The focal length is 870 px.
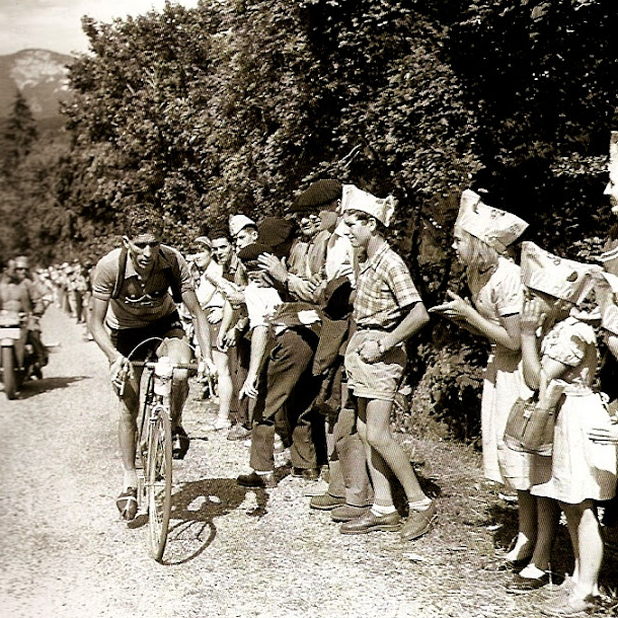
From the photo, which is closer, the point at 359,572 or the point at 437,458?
the point at 359,572

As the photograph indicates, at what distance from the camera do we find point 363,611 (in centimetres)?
404

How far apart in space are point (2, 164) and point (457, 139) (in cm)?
478

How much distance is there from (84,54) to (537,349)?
2691 mm

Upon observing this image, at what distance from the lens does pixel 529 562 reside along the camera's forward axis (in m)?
4.42

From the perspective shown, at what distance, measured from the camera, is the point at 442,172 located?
7.46 metres

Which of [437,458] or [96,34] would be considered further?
[437,458]

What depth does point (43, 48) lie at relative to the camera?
162 inches

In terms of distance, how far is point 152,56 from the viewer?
257 inches

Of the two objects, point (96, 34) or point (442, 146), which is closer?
point (96, 34)

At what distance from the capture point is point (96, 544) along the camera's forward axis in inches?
195

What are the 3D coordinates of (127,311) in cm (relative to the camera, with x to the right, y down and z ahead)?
(-111, 2, 536)

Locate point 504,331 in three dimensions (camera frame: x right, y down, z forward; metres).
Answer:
(0.96, 0.11, 4.28)

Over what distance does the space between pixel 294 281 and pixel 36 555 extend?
229 centimetres

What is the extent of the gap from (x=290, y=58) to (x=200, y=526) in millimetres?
6313

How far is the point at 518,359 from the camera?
434cm

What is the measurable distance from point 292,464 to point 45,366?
553 centimetres

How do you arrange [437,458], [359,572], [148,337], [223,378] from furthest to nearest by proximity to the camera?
[223,378] > [437,458] > [148,337] > [359,572]

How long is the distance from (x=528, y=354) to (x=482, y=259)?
2.17ft

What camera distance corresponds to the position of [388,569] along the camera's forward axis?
454 centimetres

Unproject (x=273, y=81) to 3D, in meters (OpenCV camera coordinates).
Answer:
(-0.43, -2.73, 10.50)

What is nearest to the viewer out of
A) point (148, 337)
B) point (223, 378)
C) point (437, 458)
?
point (148, 337)

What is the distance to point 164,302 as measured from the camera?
18.0ft
